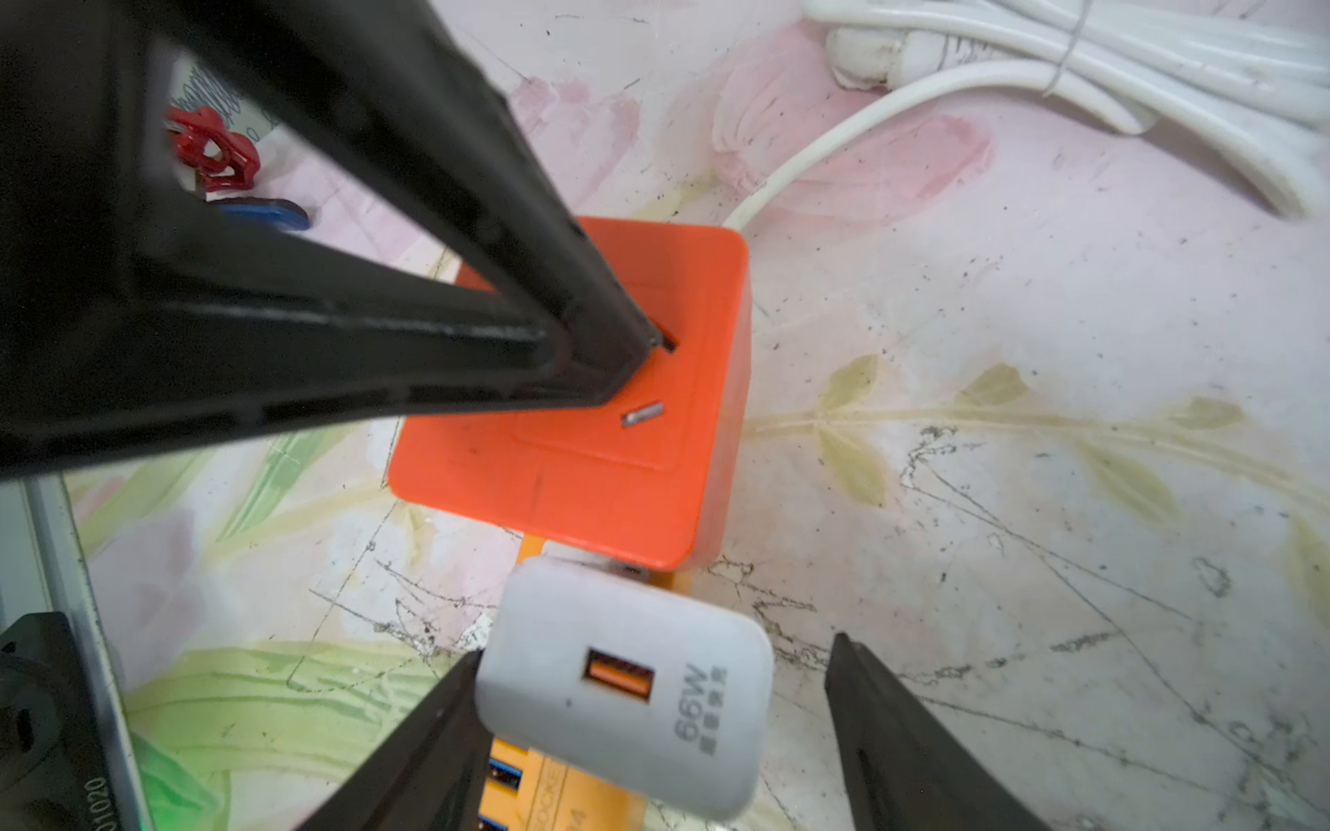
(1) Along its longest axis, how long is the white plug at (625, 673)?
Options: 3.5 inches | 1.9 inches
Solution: 1.9 inches
